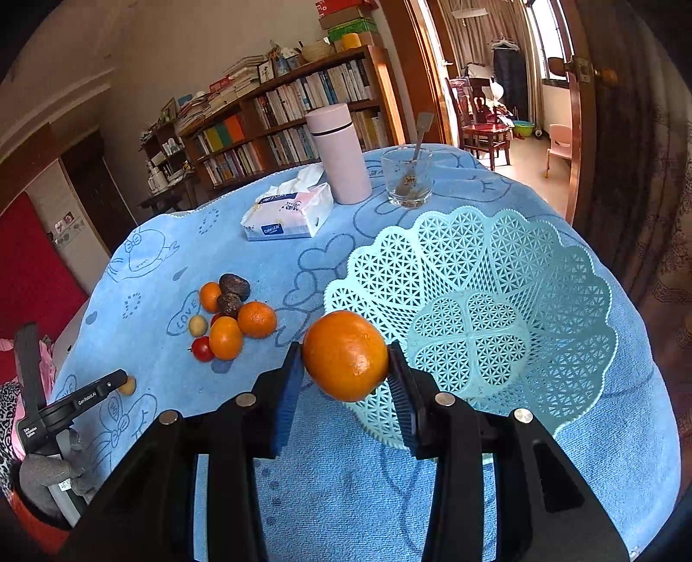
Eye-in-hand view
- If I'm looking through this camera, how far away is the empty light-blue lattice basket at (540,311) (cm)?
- 17.2 cm.
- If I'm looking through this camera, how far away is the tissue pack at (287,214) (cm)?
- 35.0 cm.
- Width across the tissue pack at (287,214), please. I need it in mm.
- 150 mm.
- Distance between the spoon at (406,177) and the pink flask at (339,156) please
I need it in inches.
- 4.1 in.
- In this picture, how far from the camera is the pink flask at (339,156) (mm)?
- 358 mm.
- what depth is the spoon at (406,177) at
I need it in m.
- 0.328 m.
